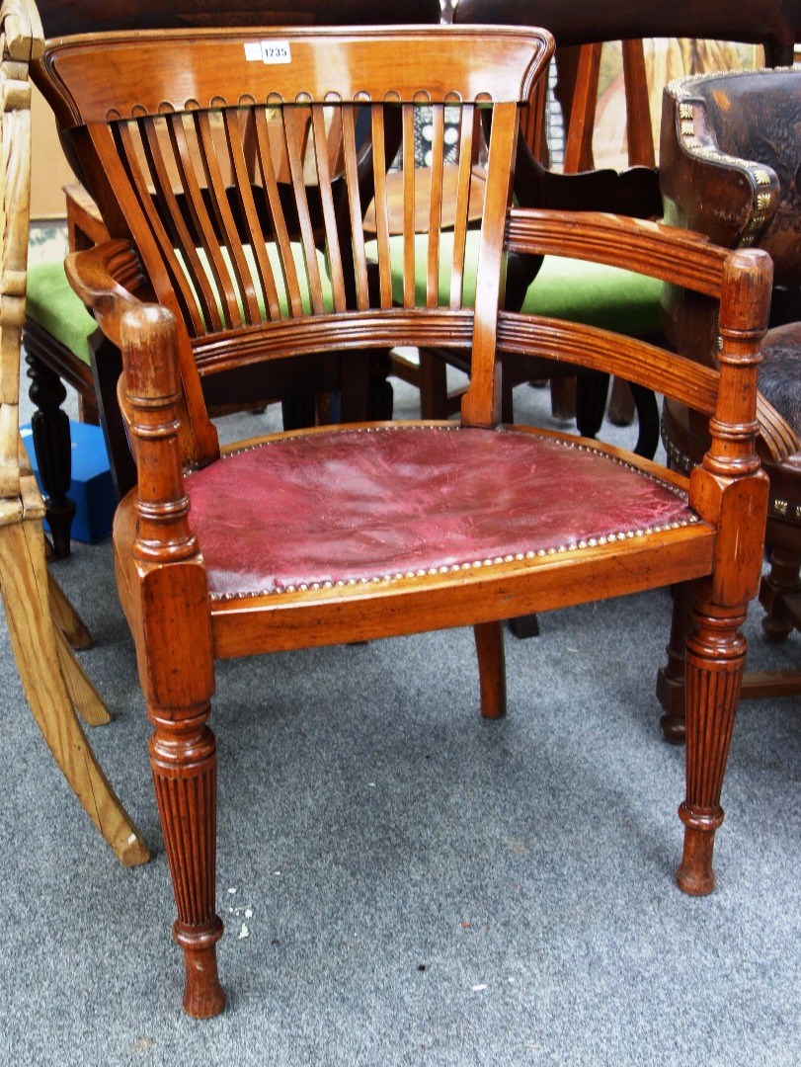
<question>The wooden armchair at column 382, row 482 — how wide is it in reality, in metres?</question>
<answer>0.69m</answer>
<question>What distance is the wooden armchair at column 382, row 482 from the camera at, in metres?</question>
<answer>1.72m</answer>
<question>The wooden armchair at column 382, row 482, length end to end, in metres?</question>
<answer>0.97m</answer>
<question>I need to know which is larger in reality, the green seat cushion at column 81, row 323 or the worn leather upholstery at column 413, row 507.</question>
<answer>the worn leather upholstery</answer>
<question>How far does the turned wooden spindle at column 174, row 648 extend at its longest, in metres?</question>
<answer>0.62m</answer>
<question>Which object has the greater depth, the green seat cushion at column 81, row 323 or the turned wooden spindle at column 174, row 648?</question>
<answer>the green seat cushion</answer>
